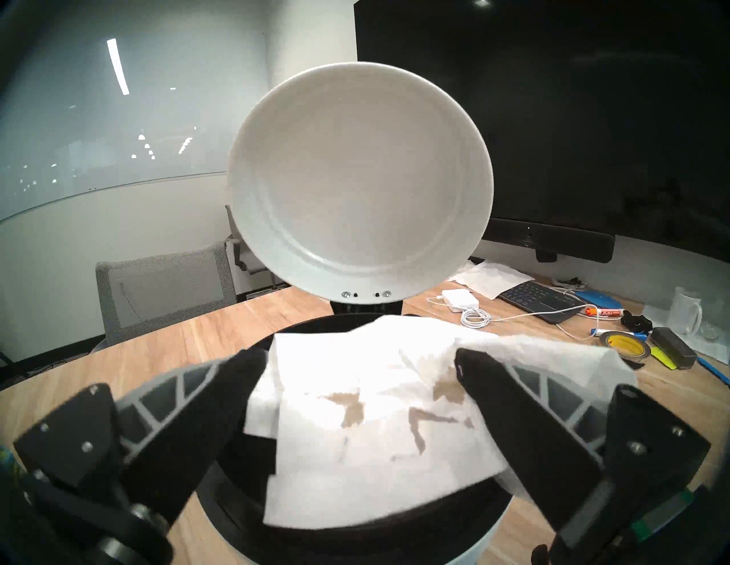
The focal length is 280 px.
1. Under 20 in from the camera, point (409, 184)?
yes
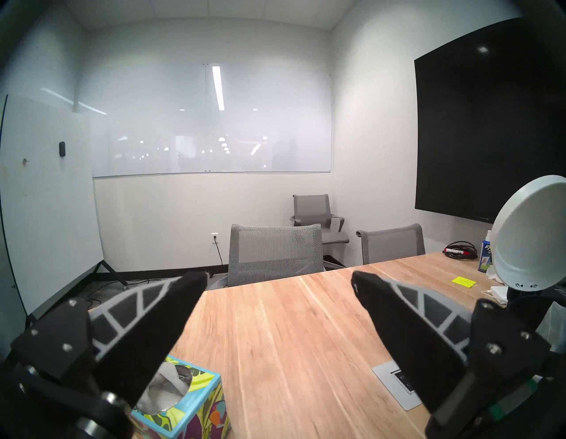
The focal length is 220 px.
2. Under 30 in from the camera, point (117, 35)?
no
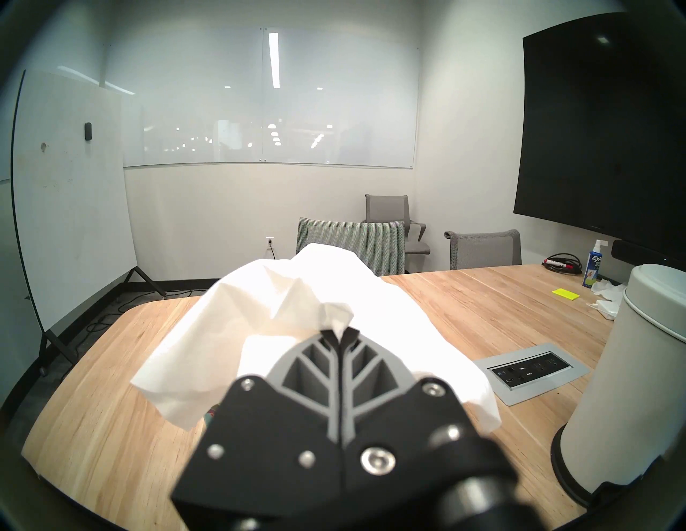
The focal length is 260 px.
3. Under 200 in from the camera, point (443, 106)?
yes
